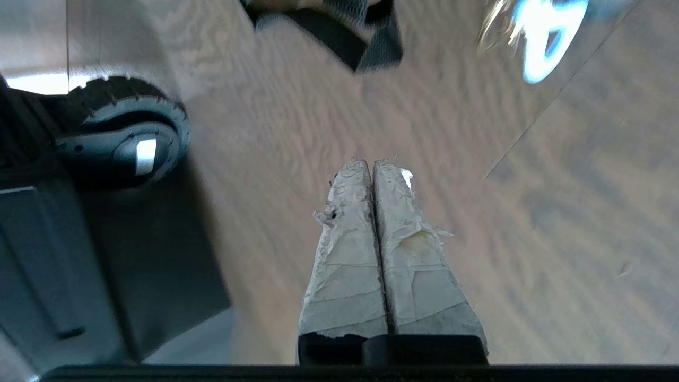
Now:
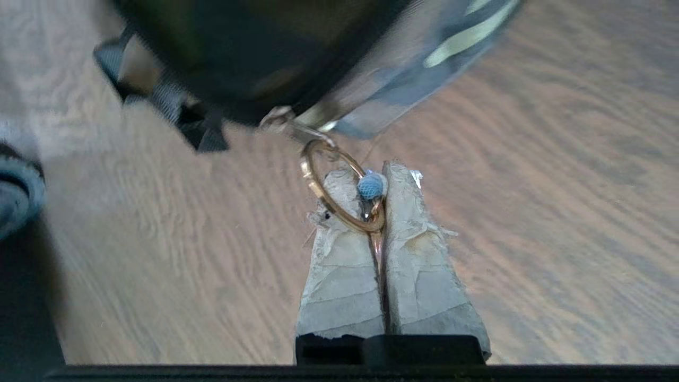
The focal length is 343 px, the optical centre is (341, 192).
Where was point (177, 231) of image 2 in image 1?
[323, 164]
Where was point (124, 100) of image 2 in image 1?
[255, 23]
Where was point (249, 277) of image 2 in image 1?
hidden
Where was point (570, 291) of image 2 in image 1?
out of view
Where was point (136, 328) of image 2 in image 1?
[284, 262]
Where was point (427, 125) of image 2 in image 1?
out of view
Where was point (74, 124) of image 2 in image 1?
[208, 61]
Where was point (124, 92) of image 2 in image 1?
[255, 14]
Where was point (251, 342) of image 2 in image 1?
hidden
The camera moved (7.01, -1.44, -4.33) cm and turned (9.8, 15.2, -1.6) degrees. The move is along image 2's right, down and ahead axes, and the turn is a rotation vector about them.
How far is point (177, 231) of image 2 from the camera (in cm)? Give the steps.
Match in image 1: (323, 164)
Lens distortion: small
Without the rotation = (323, 164) rotated by (-9.8, -15.2, 1.6) degrees = (228, 221)
Parallax in x = 228 - 177 = 51 px
Pixels from centre = 228 - 341 = -113 px
Depth = (focal length * move right - pixels from centre * move ahead) / parallax = (343 * 7.01 - (-113) * (-4.33)) / 51 = (2404.43 - 489.29) / 51 = 1915.14 / 51 = 37.6 cm
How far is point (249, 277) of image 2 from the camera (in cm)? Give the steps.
Match in image 1: hidden, so can't triangulate
Depth by eye: about 33.5 cm
